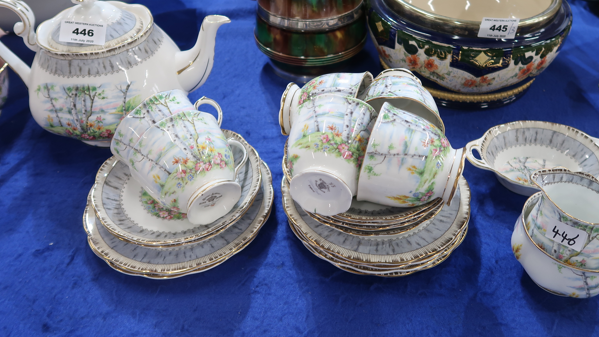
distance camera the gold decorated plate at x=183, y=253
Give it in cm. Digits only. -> 47.3
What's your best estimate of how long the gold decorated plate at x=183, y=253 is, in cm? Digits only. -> 14.8
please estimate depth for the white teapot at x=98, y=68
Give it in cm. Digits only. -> 51.9
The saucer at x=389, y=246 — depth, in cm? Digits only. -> 46.0
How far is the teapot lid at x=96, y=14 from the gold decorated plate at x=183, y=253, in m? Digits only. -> 0.245
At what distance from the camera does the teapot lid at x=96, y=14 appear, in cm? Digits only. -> 51.4
